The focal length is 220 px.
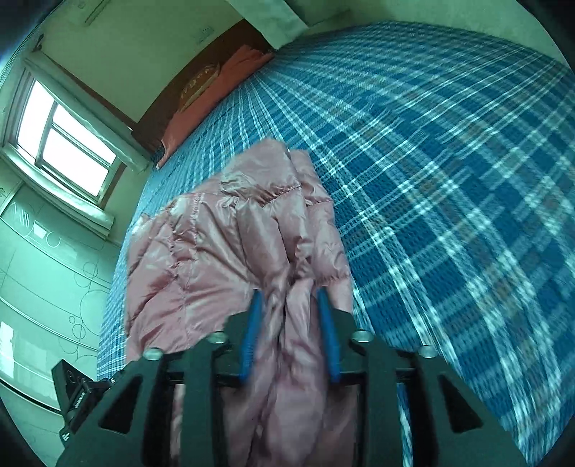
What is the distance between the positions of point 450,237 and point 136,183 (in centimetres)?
233.7

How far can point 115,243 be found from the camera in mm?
2108

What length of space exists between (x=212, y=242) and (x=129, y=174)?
7.259 feet

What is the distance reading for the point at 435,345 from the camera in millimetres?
94

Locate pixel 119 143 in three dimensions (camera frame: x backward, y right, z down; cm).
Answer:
(-123.7, -138.6, -78.1)

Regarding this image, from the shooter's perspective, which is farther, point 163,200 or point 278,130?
point 163,200

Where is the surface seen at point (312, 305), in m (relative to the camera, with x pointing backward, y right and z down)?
(-0.116, 0.011, 0.036)

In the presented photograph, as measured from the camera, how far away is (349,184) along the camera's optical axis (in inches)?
7.24

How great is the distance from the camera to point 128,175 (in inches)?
64.46

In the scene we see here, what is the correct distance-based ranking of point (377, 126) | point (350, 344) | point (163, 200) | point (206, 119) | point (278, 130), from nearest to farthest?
point (350, 344) < point (377, 126) < point (278, 130) < point (163, 200) < point (206, 119)

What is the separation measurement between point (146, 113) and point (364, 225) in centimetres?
194.7

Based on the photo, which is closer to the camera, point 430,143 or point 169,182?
point 430,143

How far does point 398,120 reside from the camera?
17.5 cm

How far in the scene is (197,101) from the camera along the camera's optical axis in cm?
104.6

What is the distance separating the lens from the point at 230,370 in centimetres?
6.4

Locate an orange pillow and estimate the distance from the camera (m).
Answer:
(201, 111), 1.048 m

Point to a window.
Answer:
(68, 144)

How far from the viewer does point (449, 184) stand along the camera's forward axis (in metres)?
0.124

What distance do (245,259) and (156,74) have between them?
76.11 inches
